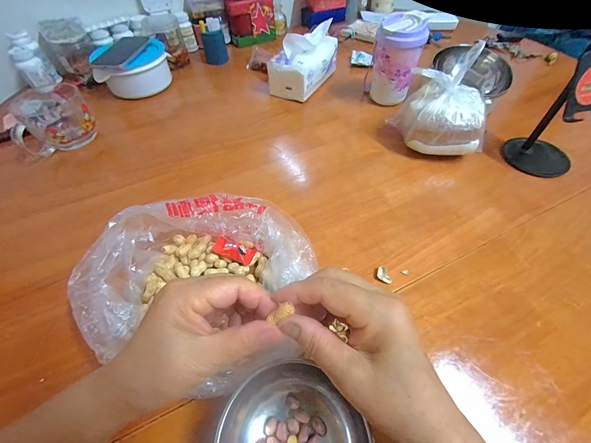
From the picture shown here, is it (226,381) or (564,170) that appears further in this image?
(564,170)

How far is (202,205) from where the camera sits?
319 millimetres

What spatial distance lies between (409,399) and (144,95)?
759 mm

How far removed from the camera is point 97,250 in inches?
11.20

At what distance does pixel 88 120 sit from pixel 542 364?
76.2 cm

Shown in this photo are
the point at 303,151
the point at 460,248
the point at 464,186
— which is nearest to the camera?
the point at 460,248

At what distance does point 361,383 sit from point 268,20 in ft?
3.082

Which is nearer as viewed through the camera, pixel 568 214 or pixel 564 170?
pixel 568 214

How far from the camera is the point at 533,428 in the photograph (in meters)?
0.248

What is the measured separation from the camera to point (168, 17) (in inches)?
29.66

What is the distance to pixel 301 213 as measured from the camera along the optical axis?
1.323 ft

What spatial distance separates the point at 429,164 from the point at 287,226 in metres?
0.290

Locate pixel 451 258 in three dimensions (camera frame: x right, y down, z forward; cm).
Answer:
(20.1, 4.8, 35.2)

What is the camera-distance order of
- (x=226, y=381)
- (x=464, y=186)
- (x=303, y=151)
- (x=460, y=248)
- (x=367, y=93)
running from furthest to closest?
(x=367, y=93) > (x=303, y=151) > (x=464, y=186) > (x=460, y=248) > (x=226, y=381)

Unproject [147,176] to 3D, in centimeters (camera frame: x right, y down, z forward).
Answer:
(-25.4, -7.8, 46.9)

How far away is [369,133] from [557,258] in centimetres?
33.8

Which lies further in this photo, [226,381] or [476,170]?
[476,170]

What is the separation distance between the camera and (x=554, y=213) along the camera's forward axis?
39.0cm

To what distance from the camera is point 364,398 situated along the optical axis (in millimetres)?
162

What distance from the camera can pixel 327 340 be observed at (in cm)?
18.2

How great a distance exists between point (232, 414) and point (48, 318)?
25.8 centimetres

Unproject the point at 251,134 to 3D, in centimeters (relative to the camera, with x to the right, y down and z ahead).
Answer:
(-8.6, -17.0, 53.7)

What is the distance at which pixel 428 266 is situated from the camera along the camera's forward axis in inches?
13.62
